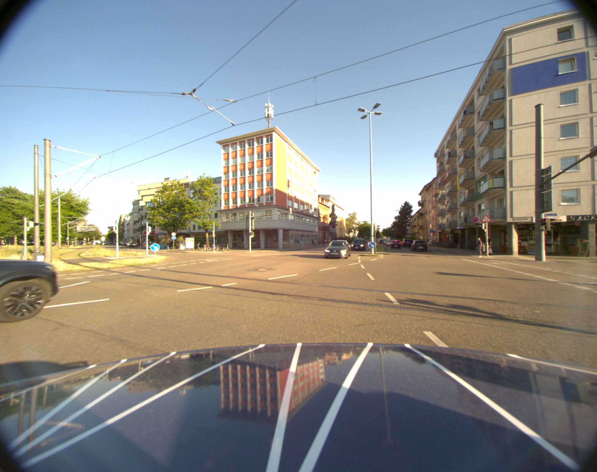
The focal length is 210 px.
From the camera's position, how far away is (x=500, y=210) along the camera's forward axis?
19.8 meters

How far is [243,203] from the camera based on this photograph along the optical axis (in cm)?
4358

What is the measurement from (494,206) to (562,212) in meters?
5.09

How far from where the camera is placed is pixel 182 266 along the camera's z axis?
43.5ft

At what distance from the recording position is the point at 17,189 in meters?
56.6

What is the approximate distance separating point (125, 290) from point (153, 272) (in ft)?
13.6

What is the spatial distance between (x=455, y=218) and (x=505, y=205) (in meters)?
18.0

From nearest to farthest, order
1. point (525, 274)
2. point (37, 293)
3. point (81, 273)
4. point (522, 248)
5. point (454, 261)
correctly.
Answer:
1. point (37, 293)
2. point (525, 274)
3. point (81, 273)
4. point (454, 261)
5. point (522, 248)

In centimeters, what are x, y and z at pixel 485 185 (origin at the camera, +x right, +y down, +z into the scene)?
(1909, -541, 2155)

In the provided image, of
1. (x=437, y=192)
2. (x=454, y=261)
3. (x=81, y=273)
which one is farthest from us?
(x=437, y=192)

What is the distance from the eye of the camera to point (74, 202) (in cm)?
5639

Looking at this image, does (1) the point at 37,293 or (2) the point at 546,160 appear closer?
(1) the point at 37,293

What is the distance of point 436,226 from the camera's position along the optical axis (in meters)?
47.4

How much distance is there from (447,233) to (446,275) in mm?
37757

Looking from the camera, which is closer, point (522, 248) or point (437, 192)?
point (522, 248)

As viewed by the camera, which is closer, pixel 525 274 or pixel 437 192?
pixel 525 274

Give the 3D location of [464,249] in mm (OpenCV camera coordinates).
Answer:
(22625, 1534, 28730)

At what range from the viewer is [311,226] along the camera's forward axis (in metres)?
57.0

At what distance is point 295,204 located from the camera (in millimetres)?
48196

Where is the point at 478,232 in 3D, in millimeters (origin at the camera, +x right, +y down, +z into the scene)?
(22307, -754, 26198)

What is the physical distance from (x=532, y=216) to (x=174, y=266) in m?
29.3

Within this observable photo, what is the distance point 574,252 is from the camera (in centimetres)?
1960

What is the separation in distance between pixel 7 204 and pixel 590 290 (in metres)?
98.2
